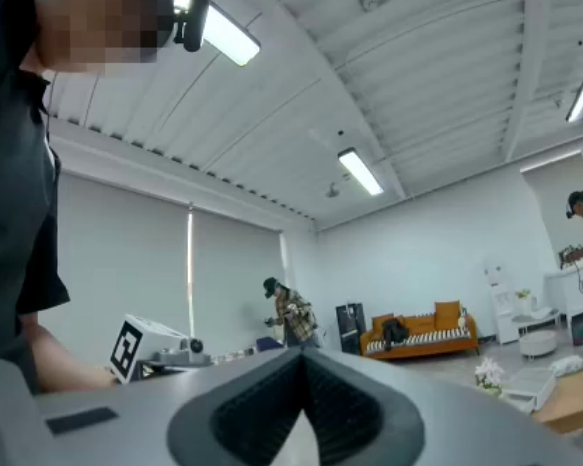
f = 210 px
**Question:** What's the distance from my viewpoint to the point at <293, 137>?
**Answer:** Approximately 228.3 centimeters.

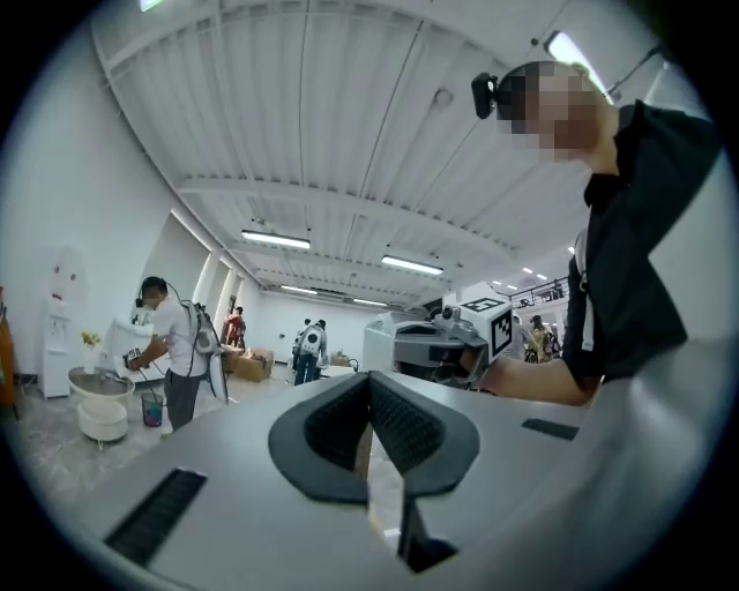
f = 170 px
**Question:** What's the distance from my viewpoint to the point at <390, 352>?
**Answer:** Approximately 15.0 centimeters.

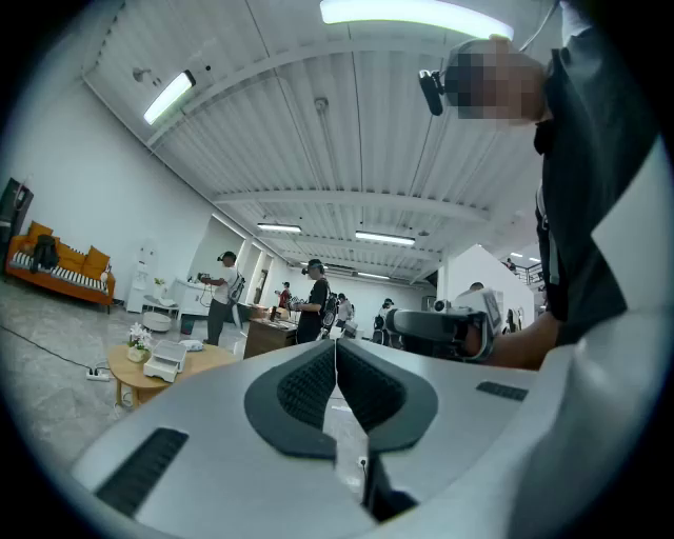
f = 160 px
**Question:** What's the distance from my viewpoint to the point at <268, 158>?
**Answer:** Approximately 202.3 centimeters.

